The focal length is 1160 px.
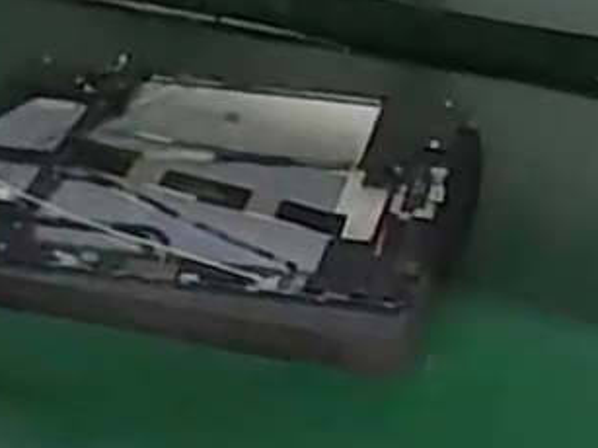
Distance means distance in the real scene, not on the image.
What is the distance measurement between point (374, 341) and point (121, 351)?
0.10m

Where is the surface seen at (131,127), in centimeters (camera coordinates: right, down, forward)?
(-8.3, -5.0, 62.5)

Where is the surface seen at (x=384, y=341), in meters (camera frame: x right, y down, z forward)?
(0.038, 0.051, 0.506)

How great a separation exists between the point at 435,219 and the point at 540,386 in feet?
0.31

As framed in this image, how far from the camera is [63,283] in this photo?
0.54 meters

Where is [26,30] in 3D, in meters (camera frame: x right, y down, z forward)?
(-0.236, -0.175, 1.098)

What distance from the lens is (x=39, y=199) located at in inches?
23.04

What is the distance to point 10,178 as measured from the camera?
1.967 feet

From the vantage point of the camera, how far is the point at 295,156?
59.1 cm

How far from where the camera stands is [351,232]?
0.55m

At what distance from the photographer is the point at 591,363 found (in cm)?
50.9

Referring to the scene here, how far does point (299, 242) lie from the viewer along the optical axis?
543mm

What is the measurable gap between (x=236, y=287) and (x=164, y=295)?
0.099ft

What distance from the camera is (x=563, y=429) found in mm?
479

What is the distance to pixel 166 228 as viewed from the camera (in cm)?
56.0
